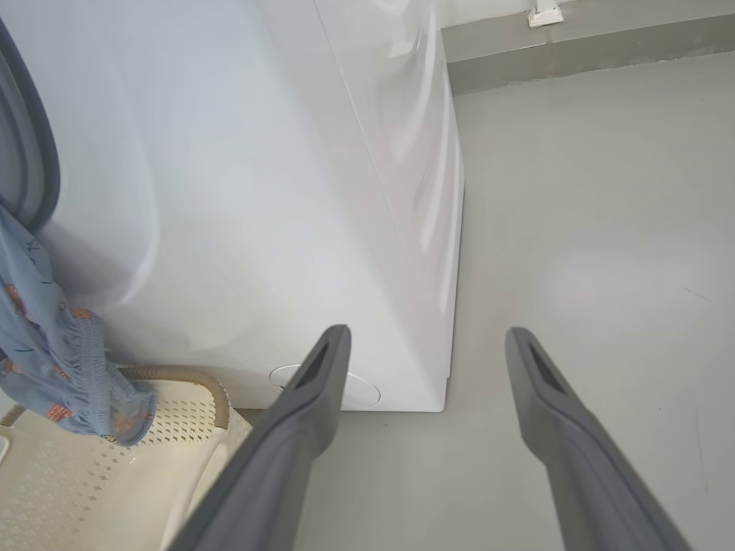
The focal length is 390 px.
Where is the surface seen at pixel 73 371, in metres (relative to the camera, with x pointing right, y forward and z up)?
(-0.220, 0.314, -0.073)

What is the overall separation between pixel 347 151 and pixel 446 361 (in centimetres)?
25.3

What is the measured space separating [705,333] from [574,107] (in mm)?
492

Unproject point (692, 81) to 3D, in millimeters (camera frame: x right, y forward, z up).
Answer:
(572, 609, 347)

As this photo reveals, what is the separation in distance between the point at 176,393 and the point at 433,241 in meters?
0.28

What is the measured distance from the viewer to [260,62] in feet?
0.49

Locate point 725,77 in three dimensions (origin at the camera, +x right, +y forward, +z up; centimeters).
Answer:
(62.3, 59.0, 34.9)

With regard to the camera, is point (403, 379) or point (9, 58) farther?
point (403, 379)

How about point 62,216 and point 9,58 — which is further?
point 62,216

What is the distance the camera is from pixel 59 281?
33.2cm

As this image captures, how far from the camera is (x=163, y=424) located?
454 millimetres

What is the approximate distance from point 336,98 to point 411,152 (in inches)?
5.01

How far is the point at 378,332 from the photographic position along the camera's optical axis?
279 millimetres

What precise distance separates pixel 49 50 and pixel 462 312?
0.40 meters

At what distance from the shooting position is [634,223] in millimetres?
453

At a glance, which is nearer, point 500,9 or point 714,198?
point 714,198

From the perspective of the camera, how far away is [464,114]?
75.8 centimetres

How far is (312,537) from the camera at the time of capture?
351mm

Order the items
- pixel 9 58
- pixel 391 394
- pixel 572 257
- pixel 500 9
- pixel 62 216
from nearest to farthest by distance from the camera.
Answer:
pixel 9 58 < pixel 62 216 < pixel 391 394 < pixel 572 257 < pixel 500 9

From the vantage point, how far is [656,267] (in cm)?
40.1

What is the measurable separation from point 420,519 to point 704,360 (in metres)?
0.29

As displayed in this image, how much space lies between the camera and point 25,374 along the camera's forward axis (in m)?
0.32

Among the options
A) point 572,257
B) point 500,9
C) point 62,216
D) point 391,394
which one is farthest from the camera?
point 500,9
